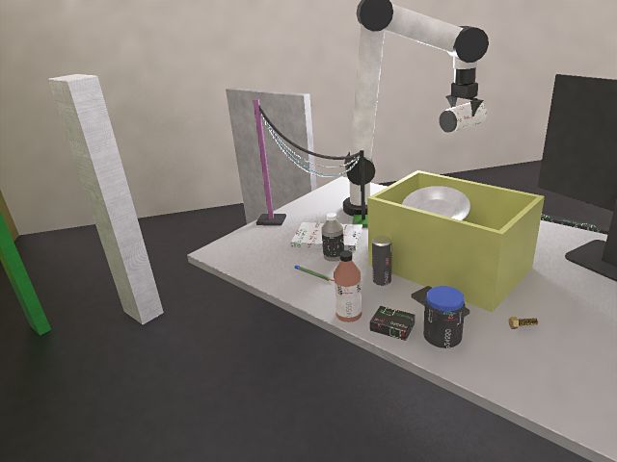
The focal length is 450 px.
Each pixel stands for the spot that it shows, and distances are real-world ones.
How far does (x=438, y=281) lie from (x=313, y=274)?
35.3 centimetres

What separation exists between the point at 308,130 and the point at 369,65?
0.914 m

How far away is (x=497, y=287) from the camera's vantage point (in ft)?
3.616

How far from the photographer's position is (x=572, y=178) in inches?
51.34

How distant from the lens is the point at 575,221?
7.666ft

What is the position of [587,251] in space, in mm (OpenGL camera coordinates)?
(812, -60, -1317)

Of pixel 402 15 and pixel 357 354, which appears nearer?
pixel 402 15

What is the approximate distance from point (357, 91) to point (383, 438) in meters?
1.394

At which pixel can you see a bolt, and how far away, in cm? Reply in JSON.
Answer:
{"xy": [523, 321], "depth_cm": 105.7}

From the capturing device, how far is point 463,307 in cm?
99.0

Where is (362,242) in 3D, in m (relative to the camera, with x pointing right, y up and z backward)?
(0.177, -0.037, -1.495)

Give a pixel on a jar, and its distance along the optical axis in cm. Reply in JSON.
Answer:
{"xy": [443, 317], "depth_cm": 98.0}

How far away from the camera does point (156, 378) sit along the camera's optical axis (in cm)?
230.3

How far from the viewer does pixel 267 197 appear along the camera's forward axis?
163.8 centimetres

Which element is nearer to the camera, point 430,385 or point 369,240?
point 369,240

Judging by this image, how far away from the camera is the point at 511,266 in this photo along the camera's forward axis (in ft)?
3.727

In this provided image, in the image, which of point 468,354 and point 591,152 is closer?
point 468,354

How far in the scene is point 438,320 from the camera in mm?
989

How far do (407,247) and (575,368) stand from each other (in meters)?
0.474

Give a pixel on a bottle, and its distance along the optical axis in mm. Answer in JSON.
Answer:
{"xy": [332, 238], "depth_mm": 1362}
